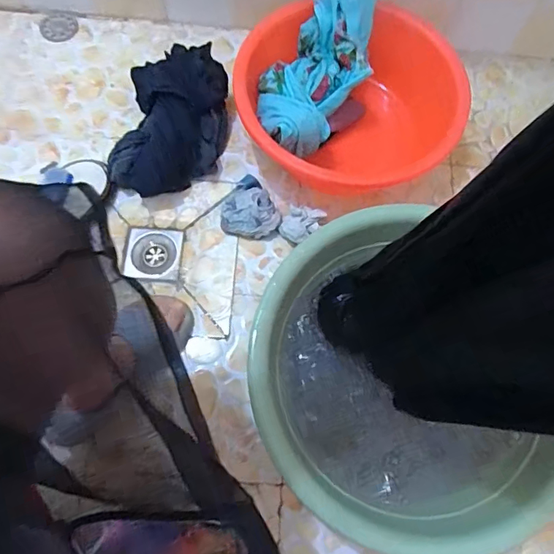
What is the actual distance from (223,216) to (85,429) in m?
0.473

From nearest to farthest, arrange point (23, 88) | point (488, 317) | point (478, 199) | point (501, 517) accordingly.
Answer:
point (478, 199) < point (488, 317) < point (501, 517) < point (23, 88)

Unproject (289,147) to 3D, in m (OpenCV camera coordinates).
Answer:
(0.020, -0.211, 0.726)

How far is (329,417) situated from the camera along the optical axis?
2.061 feet

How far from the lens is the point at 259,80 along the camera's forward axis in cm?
77.4

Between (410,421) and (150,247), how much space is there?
0.514 m

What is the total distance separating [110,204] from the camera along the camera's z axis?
31.57 inches

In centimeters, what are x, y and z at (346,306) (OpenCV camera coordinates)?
(10.0, 4.3, 64.7)

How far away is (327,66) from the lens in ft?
2.577

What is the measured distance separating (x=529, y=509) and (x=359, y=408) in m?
0.230

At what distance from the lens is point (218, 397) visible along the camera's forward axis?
717 millimetres

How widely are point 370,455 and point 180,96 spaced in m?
0.651

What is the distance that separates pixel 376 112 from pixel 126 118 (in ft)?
1.564

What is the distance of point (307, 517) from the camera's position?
66.6 cm

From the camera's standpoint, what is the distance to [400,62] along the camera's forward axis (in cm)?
82.9

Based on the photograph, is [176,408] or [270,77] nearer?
[176,408]

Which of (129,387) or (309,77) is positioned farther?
(309,77)

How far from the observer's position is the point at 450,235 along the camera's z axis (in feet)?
1.313

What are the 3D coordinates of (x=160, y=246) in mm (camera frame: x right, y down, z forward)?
(-206, -54, 802)

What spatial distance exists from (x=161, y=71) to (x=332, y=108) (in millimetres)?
303

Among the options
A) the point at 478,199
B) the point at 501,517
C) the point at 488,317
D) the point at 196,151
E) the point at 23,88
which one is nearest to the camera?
the point at 478,199

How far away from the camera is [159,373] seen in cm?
38.5

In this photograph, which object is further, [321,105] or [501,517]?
[321,105]
